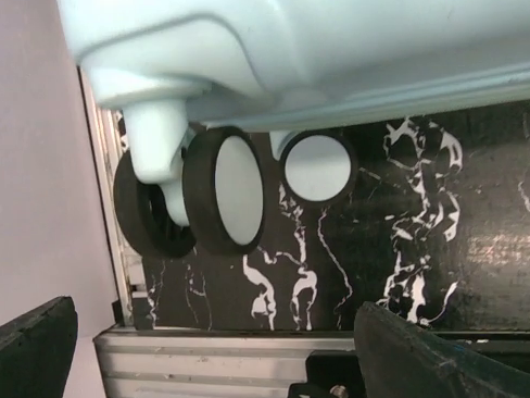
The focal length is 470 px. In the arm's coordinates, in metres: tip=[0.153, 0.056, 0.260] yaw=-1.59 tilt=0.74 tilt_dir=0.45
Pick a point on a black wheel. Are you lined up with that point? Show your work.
Black wheel: pixel (158, 237)
Going straight down, the gripper lands at: (338, 201)
Gap right in the picture ~ -0.040 m
Gap up in the picture ~ 0.010 m, after correcting for the viewing angle (in raw pixels, the point is below the landing spot)
Picture right, in the arm's axes = (cos(yaw), sin(yaw)) = (cos(-1.59), sin(-1.59)) = (-0.019, -1.000)
Picture up, in the arm's axes = (-sin(yaw), cos(yaw)) = (1.000, -0.019)
Move = gap right * picture right + gap up * picture up = -0.040 * (-0.019, -1.000) + 0.010 * (1.000, -0.019) = (0.011, 0.040) m
New position = tip + move = (0.153, 0.056) + (0.011, 0.040) = (0.164, 0.096) m
Distance to move = sqrt(0.011**2 + 0.040**2) = 0.041 m
Lined up (within 0.02 m)? 0.041 >= 0.02, so no
